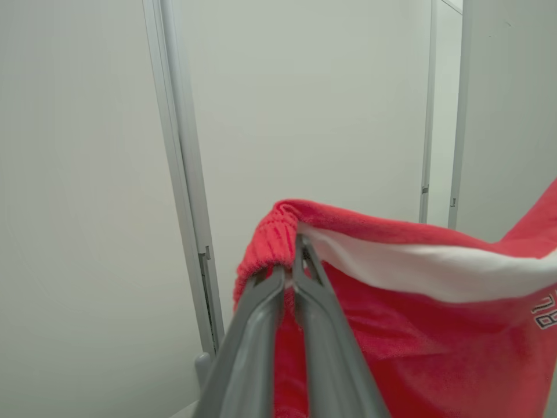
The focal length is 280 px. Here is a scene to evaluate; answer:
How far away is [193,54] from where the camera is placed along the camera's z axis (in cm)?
61.1

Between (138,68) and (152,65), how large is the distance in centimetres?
2.7

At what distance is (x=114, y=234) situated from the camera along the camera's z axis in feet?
1.808

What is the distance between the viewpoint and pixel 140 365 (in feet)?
1.978

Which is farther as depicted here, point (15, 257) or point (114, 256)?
point (114, 256)

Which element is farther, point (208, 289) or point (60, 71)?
point (208, 289)

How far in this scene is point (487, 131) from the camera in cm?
82.9

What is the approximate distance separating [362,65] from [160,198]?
76.3cm

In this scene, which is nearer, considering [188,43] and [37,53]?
[37,53]

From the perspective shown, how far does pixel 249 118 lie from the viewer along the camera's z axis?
2.330 ft

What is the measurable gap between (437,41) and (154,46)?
39.63 inches

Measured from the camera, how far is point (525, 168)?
76.5 cm

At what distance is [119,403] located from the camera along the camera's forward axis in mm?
582

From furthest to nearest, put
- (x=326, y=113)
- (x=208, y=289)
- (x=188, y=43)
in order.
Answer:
(x=326, y=113) > (x=208, y=289) > (x=188, y=43)

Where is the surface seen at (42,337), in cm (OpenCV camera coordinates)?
(-41.2, 22.5, 49.2)

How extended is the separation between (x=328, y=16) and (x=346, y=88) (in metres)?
0.203

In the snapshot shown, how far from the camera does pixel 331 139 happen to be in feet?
2.929

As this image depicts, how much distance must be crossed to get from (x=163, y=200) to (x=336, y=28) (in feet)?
2.295

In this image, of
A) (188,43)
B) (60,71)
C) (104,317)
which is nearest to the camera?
(60,71)

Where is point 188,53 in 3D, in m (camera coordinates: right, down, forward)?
(-0.184, -0.320, 0.603)

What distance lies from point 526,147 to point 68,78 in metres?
1.079

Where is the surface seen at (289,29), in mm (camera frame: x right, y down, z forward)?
(28, -463, 746)

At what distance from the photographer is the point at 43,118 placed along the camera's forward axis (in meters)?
0.469
